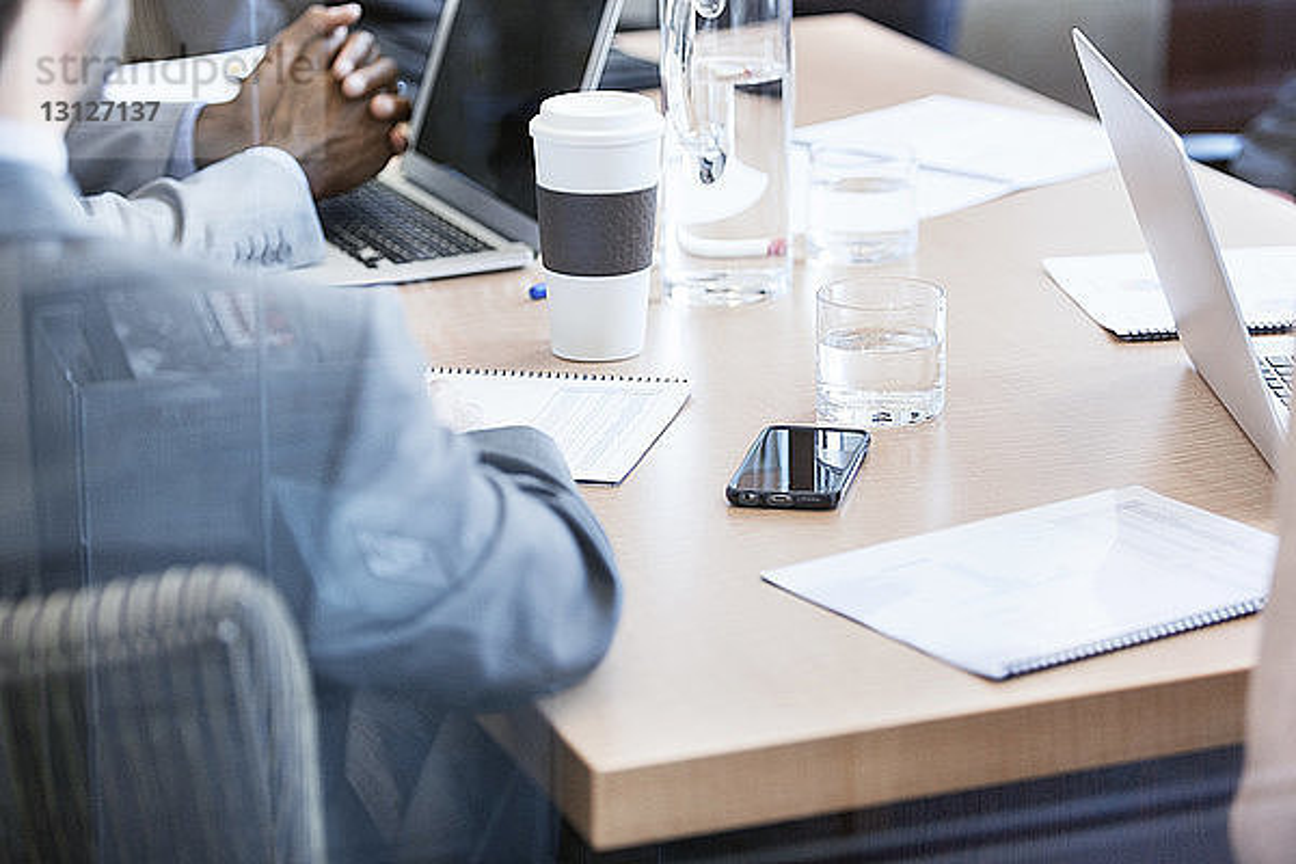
How far does the camera sit from the gray laptop lid @ [1184, 251]?
1. 0.40m
2. 1.73m
3. 0.83m
4. 0.19m
2.
Figure out whether pixel [158, 355] or the disposable coffee cup @ [597, 219] is nearer the camera.
1. the disposable coffee cup @ [597, 219]
2. pixel [158, 355]
2.
How far does the camera sit from the spiral notebook @ [1048, 582]?
1. 1.52m
2. 0.73m
3. 3.14m
4. 0.35m
1.
